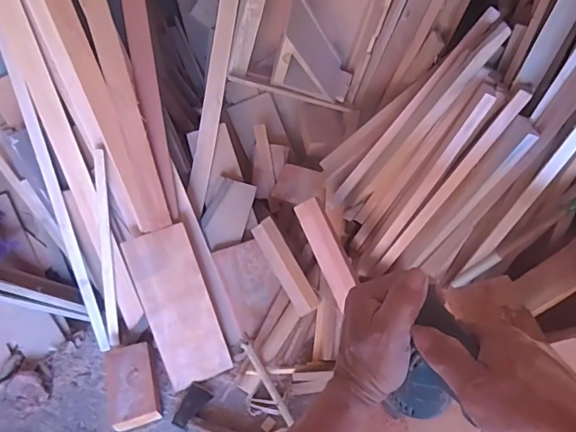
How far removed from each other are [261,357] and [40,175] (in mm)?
799

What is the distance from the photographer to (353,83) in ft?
5.181

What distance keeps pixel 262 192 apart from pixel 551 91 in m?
0.893

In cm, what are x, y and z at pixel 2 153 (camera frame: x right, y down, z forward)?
(-80.7, -17.6, 132.0)

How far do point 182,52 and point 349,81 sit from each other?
0.676 metres

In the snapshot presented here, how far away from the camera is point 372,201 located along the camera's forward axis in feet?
4.483

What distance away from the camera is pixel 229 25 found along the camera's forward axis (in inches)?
57.08

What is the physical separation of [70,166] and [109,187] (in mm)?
115

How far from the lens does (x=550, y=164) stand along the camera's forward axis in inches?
36.66

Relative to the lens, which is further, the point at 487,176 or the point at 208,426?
the point at 208,426

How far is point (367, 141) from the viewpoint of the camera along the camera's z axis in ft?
4.423

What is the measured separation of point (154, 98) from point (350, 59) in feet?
2.306

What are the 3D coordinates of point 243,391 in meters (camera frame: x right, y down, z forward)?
(-0.125, 0.494, 1.313)

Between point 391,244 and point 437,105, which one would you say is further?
point 391,244

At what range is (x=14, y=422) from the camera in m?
1.343

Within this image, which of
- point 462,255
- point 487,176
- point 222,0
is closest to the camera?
point 487,176

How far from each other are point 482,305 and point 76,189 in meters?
1.080

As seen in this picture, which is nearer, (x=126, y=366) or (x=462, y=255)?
(x=462, y=255)

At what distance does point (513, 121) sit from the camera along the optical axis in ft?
3.375

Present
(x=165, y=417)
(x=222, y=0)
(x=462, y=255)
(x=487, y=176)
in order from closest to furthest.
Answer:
(x=487, y=176) → (x=462, y=255) → (x=165, y=417) → (x=222, y=0)

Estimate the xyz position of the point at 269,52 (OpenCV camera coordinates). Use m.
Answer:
(-0.064, -0.553, 1.574)

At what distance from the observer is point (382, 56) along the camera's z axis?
1.488 metres

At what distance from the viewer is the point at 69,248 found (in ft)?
4.434
